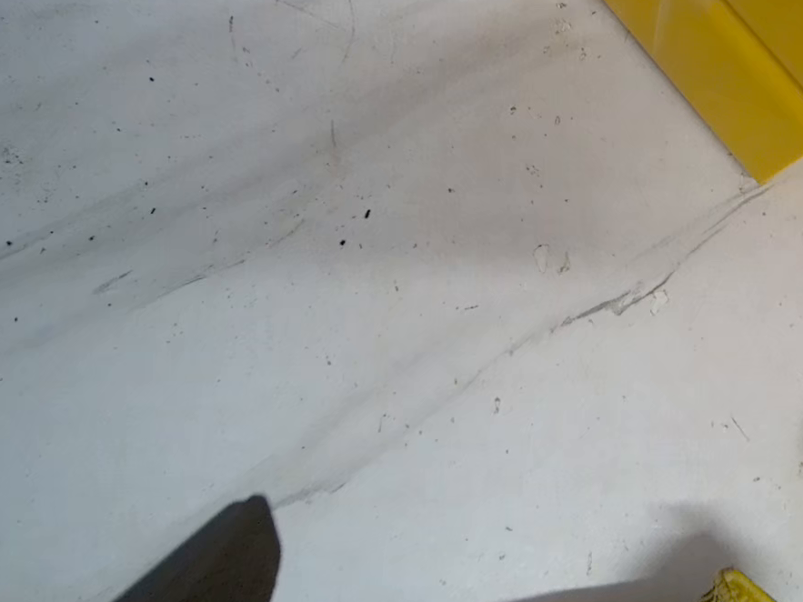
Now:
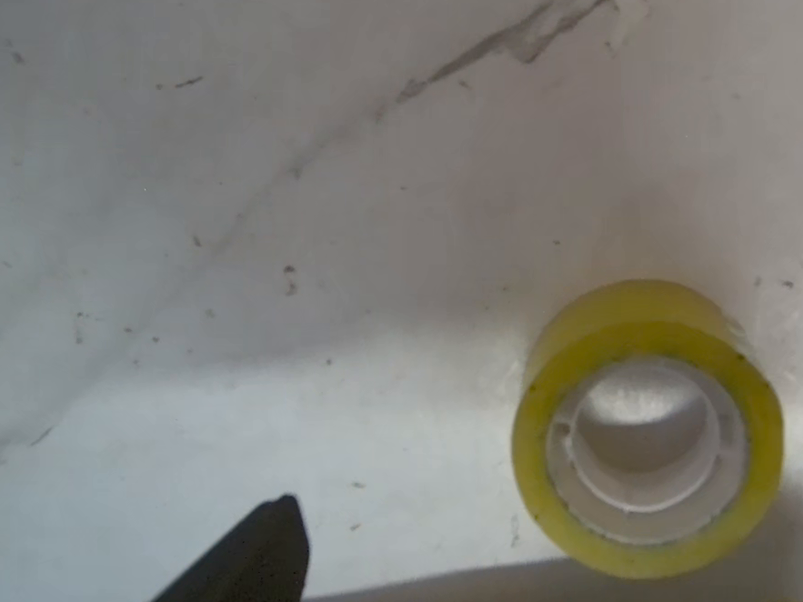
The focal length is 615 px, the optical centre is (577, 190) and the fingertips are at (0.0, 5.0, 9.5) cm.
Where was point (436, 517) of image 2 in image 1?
[547, 552]
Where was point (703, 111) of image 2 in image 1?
[688, 343]
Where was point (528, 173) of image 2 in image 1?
[614, 363]
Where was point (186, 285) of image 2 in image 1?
[445, 404]
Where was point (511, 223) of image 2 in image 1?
[604, 386]
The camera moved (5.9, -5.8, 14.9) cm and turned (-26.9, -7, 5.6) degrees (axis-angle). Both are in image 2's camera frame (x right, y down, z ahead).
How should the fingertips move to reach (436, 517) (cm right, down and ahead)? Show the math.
In image 1: (547, 552)
Lens distortion: small
Without the rotation = (547, 552) rotated by (26.9, 7, -5.6) degrees = (640, 227)
Disparity in y = 227 − 517 = -290 px
Pixels from centre = 227 − 190 = 37 px
Depth = (focal length × move down − pixels from centre × move ahead) / disparity = (615 × (-5.8) − 37 × 14.9) / (-290) = (-3567 − 551.3) / (-290) = -4118.3 / (-290) = 14.2 cm
Right of the camera ≈ -3.3 cm
Down from the camera ≈ 7.1 cm
Offset = (right, down, depth) − fingertips = (-3.3, 7.1, 14.2) − (0.0, 5.0, 9.5) = (-3.3, 2.1, 4.7) cm
Between the fingers? no
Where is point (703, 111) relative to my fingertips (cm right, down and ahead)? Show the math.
In image 1: (688, 343)
Lens distortion: small, but non-square pixels can throw off triangulation
Estimated depth ≈ 11.3 cm
Right of the camera = (x − centre x) × depth / focal length = (703 − 577) × 11.3 / 615 = 2.3 cm
Down from the camera = (y − centre y) × depth / focal length = (111 − 190) × 11.3 / 615 = -1.5 cm
Offset = (right, down, depth) − fingertips = (2.3, -1.5, 11.3) − (0.0, 5.0, 9.5) = (2.3, -6.5, 1.8) cm
Between the fingers? no
